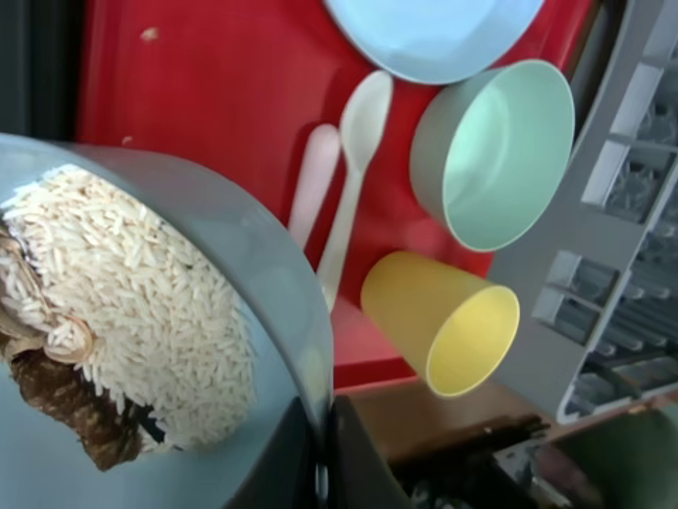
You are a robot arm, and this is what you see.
**So how far is pixel (623,272) from pixel (47,376)?
(1) 48.3 centimeters
(2) 34.2 centimeters**
(2)

**am i right that pixel (47,376) is further from camera than pixel (623,272)
(1) No
(2) Yes**
(1)

**Determine the distance from pixel (664,373) to pixel (445,60).
(1) 88.5 centimeters
(2) 45.2 centimeters
(3) 23.1 centimeters
(4) 173.4 centimeters**
(2)

**I'd like to know the distance between pixel (452,163) and pixel (459,351).
(1) 13.0 centimeters
(2) 7.4 centimeters**
(1)

**From this vantage point, how far off is pixel (622,381)?
(1) 101.1 centimeters
(2) 46.3 centimeters**
(2)

